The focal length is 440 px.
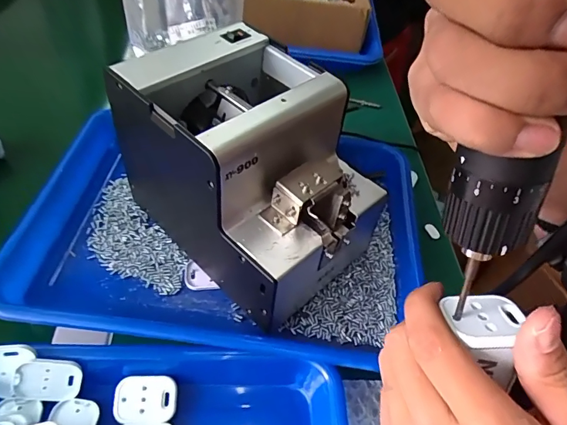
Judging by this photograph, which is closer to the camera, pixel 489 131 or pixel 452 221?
pixel 489 131

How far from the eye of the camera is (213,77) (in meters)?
0.329

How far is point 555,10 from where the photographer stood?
0.119 metres

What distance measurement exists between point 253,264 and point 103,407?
13.9cm

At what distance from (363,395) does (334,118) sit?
20.4 cm

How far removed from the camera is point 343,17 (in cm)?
58.3

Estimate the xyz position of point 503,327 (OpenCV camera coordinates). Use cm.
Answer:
(10.0, 5.2, 19.8)

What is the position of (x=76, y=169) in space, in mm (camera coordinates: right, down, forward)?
(-193, -40, 408)

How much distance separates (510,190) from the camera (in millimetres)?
155

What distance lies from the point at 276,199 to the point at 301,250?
0.135ft

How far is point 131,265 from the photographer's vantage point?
0.364 meters

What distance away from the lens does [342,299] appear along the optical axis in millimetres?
365

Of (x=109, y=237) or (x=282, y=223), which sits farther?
(x=109, y=237)

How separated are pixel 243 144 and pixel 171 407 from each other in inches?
7.13

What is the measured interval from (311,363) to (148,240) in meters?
0.178

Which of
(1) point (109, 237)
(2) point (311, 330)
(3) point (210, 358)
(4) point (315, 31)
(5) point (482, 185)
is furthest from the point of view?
(4) point (315, 31)

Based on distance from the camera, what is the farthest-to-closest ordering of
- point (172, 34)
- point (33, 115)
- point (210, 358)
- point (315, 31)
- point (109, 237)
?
point (33, 115) > point (315, 31) > point (172, 34) > point (109, 237) > point (210, 358)

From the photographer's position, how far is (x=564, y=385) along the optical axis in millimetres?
181

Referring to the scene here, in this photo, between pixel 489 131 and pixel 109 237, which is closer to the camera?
pixel 489 131

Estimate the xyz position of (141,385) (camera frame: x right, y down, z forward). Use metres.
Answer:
(-0.096, 0.117, 0.295)

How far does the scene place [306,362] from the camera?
30.5 cm

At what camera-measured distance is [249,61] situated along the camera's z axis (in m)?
0.341

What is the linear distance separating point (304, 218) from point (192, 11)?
27.6 centimetres
